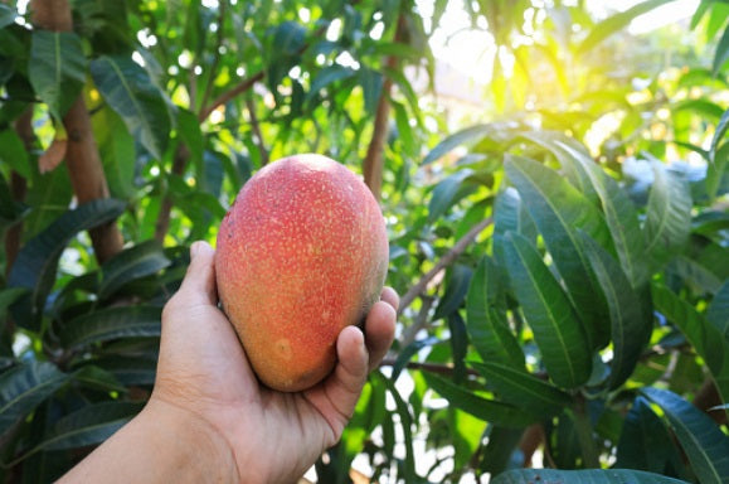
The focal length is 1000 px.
Query: How far should the jaws open to grab the mango? Tell me briefly.
Result: Something like 85 mm.
Query: Check the length of the mango. Answer in a sentence.
Result: It comes to about 120 mm.
